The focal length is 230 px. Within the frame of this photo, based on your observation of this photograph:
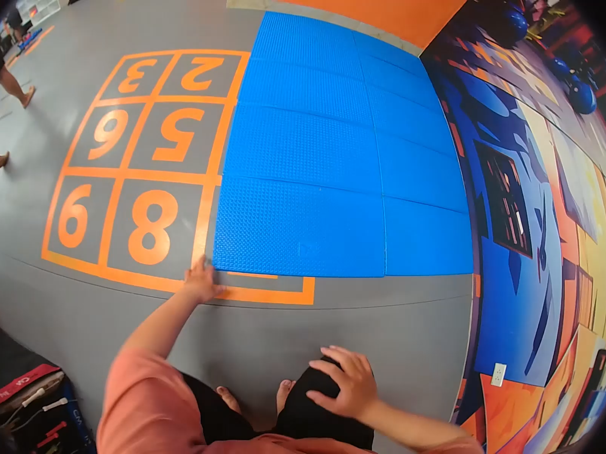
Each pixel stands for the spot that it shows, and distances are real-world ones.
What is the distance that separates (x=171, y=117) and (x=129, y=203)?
1.269ft

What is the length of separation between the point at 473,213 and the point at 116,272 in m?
1.645

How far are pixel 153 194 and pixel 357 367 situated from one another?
0.790 meters

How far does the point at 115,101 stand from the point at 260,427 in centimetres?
159.1

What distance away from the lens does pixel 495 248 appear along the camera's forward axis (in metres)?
0.877

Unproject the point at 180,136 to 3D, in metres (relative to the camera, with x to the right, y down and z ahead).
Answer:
(-0.469, -0.354, 0.761)

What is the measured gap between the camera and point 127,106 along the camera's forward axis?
2.359ft

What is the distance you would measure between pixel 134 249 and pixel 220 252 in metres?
0.313

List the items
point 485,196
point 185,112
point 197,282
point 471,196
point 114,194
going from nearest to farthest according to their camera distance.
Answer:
point 197,282 → point 114,194 → point 185,112 → point 485,196 → point 471,196

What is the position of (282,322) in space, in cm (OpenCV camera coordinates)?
(-6.7, 31.9, 73.0)

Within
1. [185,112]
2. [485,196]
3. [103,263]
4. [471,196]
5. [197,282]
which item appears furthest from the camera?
[471,196]

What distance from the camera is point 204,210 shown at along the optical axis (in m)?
0.729

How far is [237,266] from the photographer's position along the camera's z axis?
717 millimetres

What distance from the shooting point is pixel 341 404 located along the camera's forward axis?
1.032ft

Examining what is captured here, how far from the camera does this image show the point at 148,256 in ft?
2.097

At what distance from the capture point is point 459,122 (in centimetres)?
111.7

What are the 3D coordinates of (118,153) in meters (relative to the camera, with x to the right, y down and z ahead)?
(-0.736, -0.298, 0.682)

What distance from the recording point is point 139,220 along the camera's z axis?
65.5 cm

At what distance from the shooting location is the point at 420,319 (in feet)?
2.989

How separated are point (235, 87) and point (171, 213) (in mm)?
626

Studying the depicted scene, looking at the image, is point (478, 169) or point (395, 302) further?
point (478, 169)

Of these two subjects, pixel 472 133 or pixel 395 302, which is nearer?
pixel 395 302
